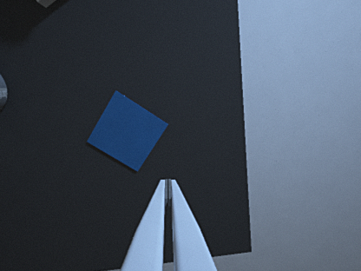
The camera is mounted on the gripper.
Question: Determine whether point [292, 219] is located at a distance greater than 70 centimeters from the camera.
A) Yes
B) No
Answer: A

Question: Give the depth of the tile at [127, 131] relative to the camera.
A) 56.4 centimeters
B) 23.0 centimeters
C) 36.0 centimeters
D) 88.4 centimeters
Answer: C

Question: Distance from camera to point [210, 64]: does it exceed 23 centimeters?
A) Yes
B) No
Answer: A

